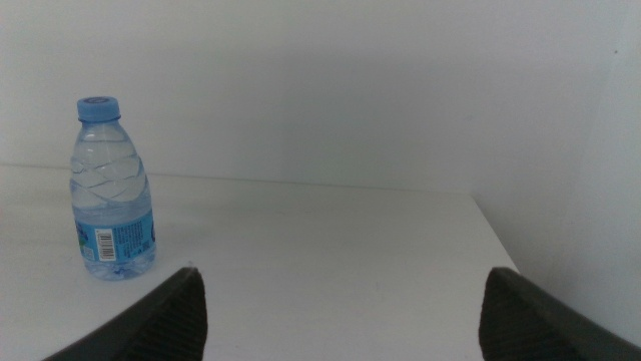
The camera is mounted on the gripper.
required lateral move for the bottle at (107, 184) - left
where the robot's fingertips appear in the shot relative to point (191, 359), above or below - above
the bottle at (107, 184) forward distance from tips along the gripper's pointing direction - 26.2 centimetres
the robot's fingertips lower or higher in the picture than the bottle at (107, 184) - lower
